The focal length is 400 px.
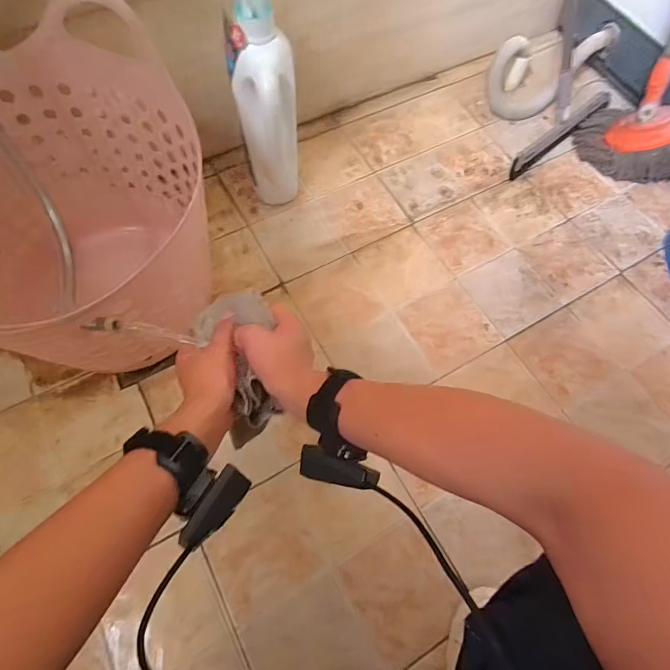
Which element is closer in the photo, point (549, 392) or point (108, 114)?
point (108, 114)

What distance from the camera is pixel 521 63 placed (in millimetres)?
931

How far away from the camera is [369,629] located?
0.539 meters

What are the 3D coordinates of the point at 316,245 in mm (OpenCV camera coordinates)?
(-36, -176, 792)

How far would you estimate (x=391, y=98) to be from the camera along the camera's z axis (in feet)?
3.167

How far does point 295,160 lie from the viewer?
2.464 feet

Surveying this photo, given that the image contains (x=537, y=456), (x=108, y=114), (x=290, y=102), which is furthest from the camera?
(x=290, y=102)

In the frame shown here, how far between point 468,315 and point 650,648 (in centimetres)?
61.7

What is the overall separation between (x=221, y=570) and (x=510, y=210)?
0.842 m

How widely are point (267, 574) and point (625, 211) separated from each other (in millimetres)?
971

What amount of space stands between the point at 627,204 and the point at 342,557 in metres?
0.904

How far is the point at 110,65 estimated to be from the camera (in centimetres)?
51.3

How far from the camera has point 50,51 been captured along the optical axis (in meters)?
0.509

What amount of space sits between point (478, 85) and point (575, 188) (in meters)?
0.342

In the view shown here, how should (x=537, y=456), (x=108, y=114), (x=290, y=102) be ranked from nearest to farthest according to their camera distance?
(x=537, y=456), (x=108, y=114), (x=290, y=102)

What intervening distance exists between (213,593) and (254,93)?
720 mm

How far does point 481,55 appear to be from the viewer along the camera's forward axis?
1.005 metres

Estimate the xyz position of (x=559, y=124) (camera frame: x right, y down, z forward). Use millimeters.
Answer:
(500, -469, 895)

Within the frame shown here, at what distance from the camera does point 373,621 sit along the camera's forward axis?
544 mm

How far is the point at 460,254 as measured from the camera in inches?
31.54

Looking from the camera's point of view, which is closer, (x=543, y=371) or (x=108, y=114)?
(x=108, y=114)

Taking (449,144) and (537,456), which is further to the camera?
(449,144)

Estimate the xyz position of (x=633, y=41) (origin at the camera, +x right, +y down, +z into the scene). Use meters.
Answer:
(0.651, -0.641, 0.877)
